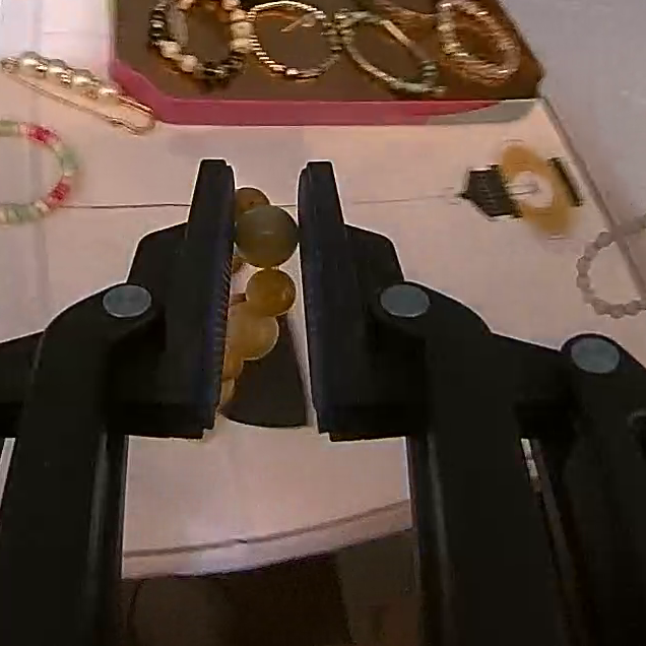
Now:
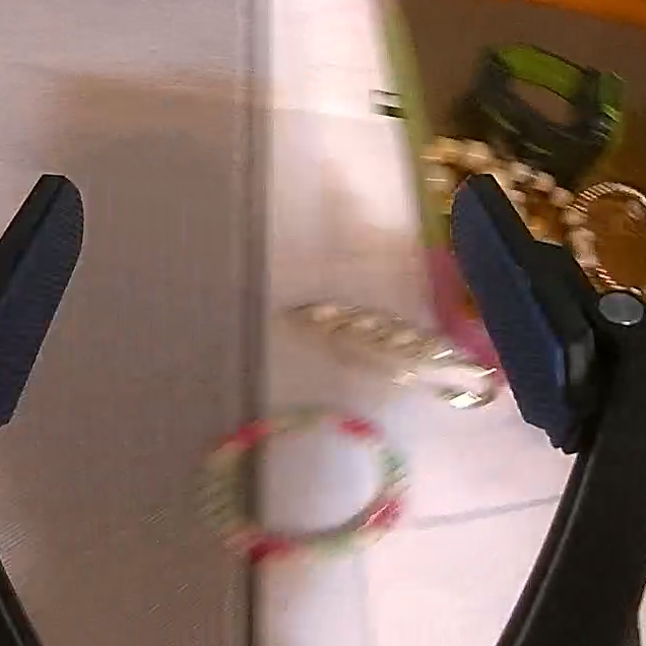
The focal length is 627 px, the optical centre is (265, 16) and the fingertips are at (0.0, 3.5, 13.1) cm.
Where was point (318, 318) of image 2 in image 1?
[23, 65]
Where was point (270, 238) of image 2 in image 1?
out of view
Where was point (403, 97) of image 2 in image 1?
out of view
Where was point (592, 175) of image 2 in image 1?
out of view
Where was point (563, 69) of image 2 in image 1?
out of view
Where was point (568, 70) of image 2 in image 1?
out of view
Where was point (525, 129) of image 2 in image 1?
out of view
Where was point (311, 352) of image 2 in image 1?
[17, 88]
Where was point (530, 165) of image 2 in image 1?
out of view
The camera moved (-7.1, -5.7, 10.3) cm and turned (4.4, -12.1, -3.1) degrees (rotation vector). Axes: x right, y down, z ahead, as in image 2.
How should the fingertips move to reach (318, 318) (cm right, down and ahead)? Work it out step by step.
Same point in image 1: (23, 65)
Lens distortion: too large to triangulate
Depth ≈ 18.6 cm
Right of the camera ≈ 1.7 cm
Down from the camera ≈ 9.8 cm
Offset = (right, down, depth) - fingertips = (1.7, 9.8, 18.6) - (0.0, 3.5, 13.1) = (1.7, 6.3, 5.5) cm
Between the fingers? no
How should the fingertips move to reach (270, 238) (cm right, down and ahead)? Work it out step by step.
Same point in image 1: out of view, so can't triangulate
Depth ≈ 20.9 cm
Right of the camera ≈ 0.2 cm
Down from the camera ≈ 7.7 cm
Offset = (right, down, depth) - fingertips = (0.2, 7.7, 20.9) - (0.0, 3.5, 13.1) = (0.2, 4.2, 7.8) cm
Between the fingers? no
